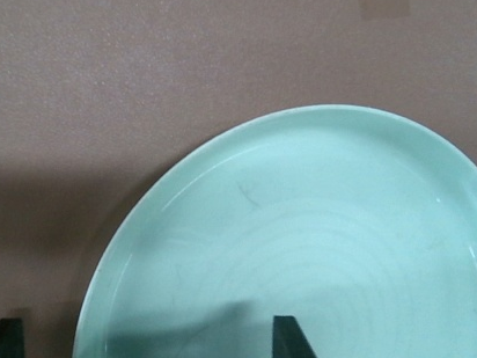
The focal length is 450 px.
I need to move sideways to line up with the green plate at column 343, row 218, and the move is 7.6 centimeters right.
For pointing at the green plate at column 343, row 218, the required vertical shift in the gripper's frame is up.
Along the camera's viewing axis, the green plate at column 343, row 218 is 17.6 centimeters out.
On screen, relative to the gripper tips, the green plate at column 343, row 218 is higher.
